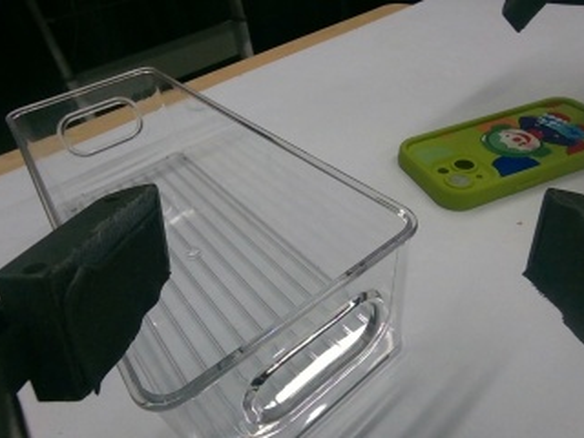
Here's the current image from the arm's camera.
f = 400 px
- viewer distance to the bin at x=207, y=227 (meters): 0.261
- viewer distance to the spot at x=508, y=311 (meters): 0.181
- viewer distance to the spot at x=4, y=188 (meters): 0.345
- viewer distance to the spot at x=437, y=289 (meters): 0.197
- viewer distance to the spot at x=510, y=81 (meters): 0.366
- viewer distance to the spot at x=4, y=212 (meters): 0.314
